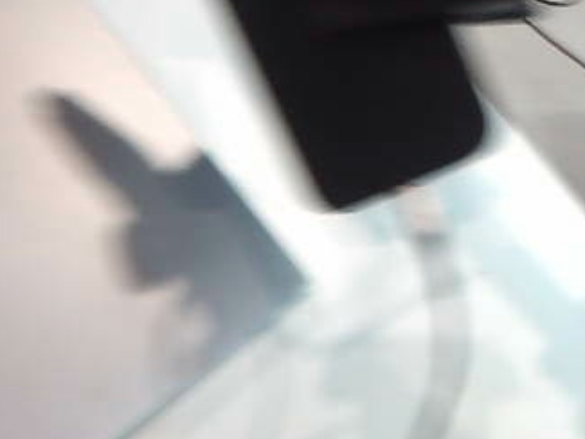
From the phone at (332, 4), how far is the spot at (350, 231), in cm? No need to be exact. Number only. 15
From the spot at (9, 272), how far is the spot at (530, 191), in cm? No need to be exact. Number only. 28
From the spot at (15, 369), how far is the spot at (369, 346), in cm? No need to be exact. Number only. 16
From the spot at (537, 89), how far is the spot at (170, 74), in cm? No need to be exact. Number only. 111
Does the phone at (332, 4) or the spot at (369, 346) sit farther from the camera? spot at (369, 346)
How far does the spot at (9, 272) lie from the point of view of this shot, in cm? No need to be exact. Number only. 33
